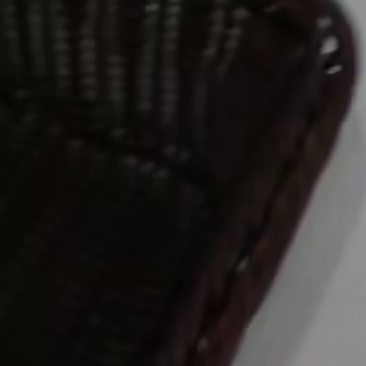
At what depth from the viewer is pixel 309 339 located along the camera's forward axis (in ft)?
1.234

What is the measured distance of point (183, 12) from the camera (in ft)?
1.156

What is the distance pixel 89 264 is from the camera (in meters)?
0.386

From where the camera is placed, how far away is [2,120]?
1.365ft

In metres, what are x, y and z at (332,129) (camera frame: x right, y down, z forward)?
(0.051, -0.018, 0.328)

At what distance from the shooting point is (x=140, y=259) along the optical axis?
387 mm

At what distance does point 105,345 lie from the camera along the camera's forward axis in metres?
0.370

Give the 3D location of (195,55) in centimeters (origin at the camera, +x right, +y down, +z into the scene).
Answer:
(0.4, -4.8, 36.6)

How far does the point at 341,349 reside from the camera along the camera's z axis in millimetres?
374

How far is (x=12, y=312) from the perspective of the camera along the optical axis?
1.235ft

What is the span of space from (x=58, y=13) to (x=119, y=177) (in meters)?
0.071

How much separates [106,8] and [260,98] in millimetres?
67

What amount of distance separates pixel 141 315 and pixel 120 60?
0.100 metres

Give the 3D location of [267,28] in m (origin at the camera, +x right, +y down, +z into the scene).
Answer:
(0.030, -0.055, 0.340)

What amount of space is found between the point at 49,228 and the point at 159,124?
6.1cm

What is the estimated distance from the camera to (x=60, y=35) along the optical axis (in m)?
0.388

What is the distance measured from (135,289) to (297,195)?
9.3cm
